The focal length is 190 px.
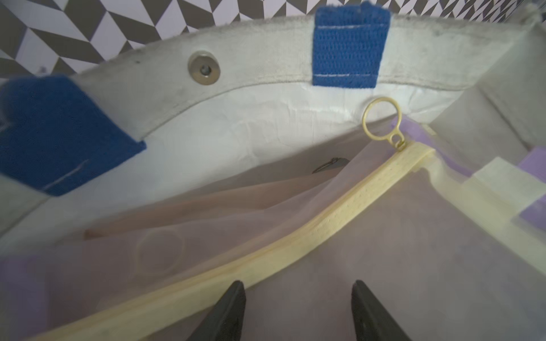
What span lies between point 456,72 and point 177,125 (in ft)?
0.555

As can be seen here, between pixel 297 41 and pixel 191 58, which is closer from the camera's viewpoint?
pixel 191 58

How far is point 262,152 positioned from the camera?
0.149 meters

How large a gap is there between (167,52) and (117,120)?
35 mm

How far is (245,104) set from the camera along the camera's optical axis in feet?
0.386

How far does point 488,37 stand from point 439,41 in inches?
0.86

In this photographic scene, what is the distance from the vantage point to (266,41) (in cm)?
11.7

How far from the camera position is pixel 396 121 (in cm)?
12.4

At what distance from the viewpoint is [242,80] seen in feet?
0.355

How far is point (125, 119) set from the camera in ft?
0.273

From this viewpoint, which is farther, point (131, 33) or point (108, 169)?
point (131, 33)

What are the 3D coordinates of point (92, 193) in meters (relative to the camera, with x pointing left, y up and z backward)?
(0.099, -0.008, -0.099)

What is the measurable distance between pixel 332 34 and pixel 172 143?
0.112 metres

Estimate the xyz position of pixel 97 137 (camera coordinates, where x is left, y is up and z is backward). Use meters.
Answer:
(0.078, 0.015, -0.080)

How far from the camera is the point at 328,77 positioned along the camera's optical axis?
11.5cm

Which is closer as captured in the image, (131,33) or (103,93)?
(103,93)

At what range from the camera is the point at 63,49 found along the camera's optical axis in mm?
231

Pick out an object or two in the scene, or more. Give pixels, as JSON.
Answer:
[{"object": "pale yellow zip", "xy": [325, 221]}, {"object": "pencil pouch", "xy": [399, 236]}]
